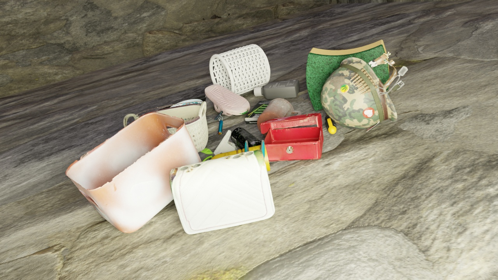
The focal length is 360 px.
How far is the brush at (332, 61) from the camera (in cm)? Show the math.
Edge pixels: (306, 81), (388, 65)
Actual size parallel to the image plane ~ 27.0 cm
Size in the image = sqrt((388 - 306)**2 + (81 - 65)**2) = 84 px
Depth = focal length * actual size / size in the image = 360 * 27.0 / 84 = 115.7 cm
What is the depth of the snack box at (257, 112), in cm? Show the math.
Edge pixels: (263, 100), (248, 123)
Actual size parallel to the image plane ~ 9.6 cm
Size in the image = sqrt((263 - 248)**2 + (123 - 100)**2) = 27 px
Depth = focal length * actual size / size in the image = 360 * 9.6 / 27 = 128.0 cm
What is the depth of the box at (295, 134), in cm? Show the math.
Edge pixels: (261, 132), (322, 132)
Actual size parallel to the image plane ~ 16.8 cm
Size in the image = 322 - 261 = 61 px
Depth = focal length * actual size / size in the image = 360 * 16.8 / 61 = 99.1 cm
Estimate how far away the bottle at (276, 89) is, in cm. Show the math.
Edge pixels: (253, 93), (299, 88)
Actual size parallel to the image plane ~ 18.0 cm
Size in the image = sqrt((299 - 253)**2 + (93 - 88)**2) = 46 px
Depth = focal length * actual size / size in the image = 360 * 18.0 / 46 = 140.9 cm
